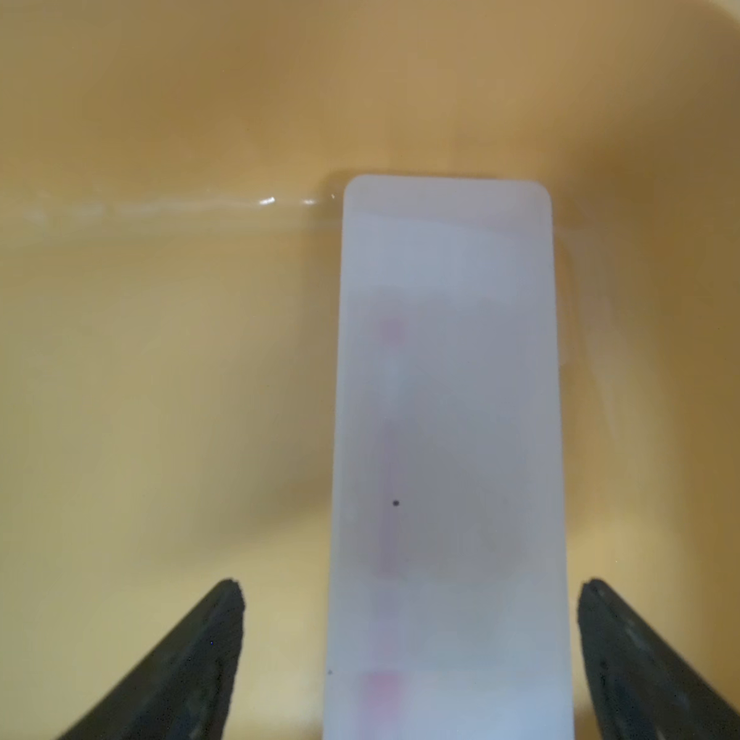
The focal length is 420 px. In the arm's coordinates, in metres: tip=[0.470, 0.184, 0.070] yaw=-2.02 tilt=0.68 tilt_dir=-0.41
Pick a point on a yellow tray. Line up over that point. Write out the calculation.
Yellow tray: pixel (82, 383)
Spot straight below the gripper: (411, 578)
Offset right in the image ≈ -0.115 m
Offset up in the image ≈ 0.052 m
Image right, in the arm's axes = (cos(yaw), sin(yaw)) = (cos(-2.02), sin(-2.02)) = (-0.434, -0.901)
Image up, in the arm's axes = (-sin(yaw), cos(yaw)) = (0.901, -0.434)
Move = offset right × image right + offset up × image up = -0.115 × (-0.434, -0.901) + 0.052 × (0.901, -0.434) = (0.097, 0.081) m
Goal = tip + move = (0.470, 0.184) + (0.097, 0.081) = (0.567, 0.265) m
Distance to move = √(0.097² + 0.081²) = 0.126 m
Lined up to begin with (within 0.02 m)? 0.126 ≥ 0.02, so no
